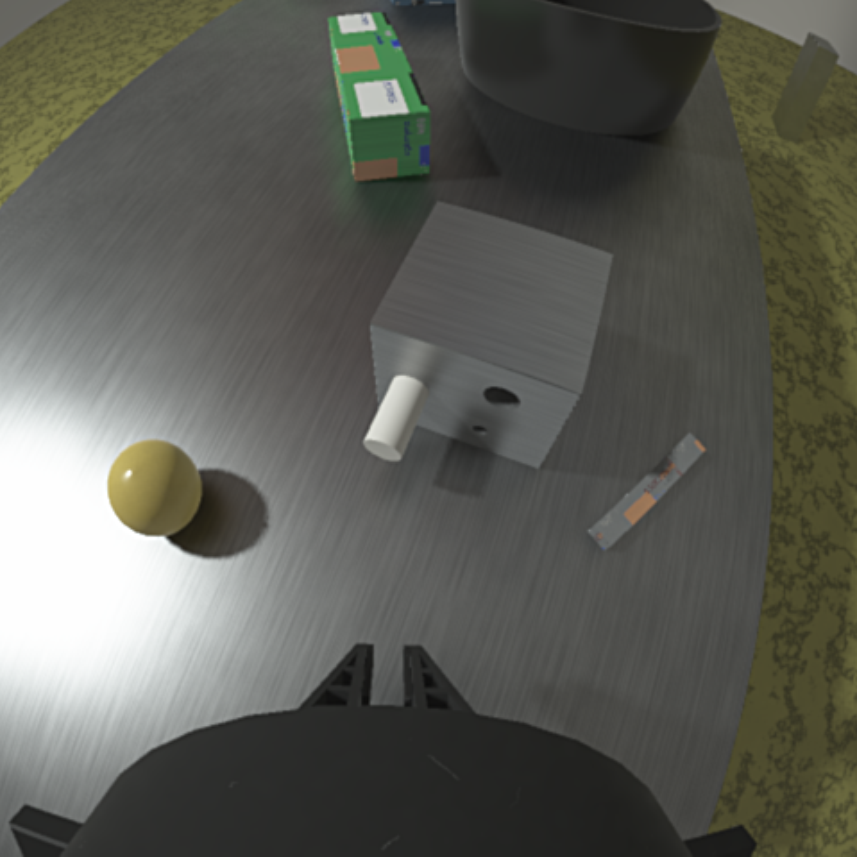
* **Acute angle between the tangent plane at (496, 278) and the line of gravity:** 90 deg
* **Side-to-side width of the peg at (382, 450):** 0.6 inches
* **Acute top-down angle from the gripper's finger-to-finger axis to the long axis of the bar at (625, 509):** 38 deg
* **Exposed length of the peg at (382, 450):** 1.1 inches
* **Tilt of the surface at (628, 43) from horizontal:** 88 deg
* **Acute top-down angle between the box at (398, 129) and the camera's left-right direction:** 80 deg
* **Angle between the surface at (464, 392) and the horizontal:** 90 deg
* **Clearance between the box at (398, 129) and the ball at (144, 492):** 7.8 inches
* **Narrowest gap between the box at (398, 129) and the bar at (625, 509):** 8.5 inches
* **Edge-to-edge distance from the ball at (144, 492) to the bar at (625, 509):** 6.2 inches
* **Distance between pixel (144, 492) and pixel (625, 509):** 7.4 inches
